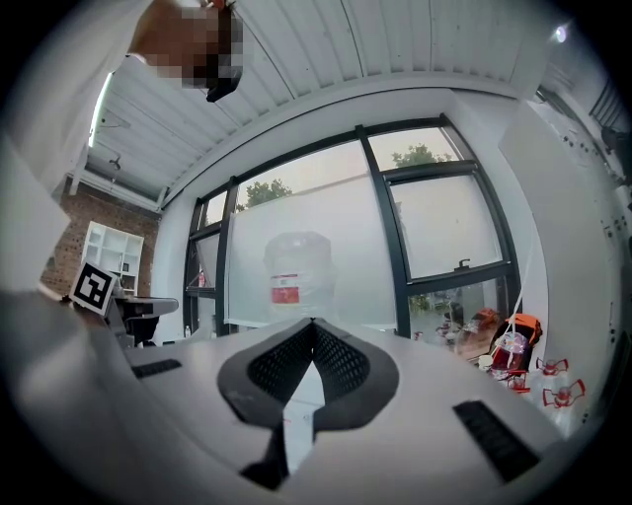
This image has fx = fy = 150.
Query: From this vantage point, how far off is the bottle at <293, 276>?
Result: 49.7 centimetres.
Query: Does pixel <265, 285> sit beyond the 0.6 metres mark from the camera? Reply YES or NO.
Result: YES.
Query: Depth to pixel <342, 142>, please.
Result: 132.0 centimetres.
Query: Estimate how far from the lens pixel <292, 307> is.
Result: 47.6 centimetres.
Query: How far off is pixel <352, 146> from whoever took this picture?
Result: 129.4 centimetres.
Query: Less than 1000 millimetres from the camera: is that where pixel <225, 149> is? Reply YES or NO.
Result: NO.
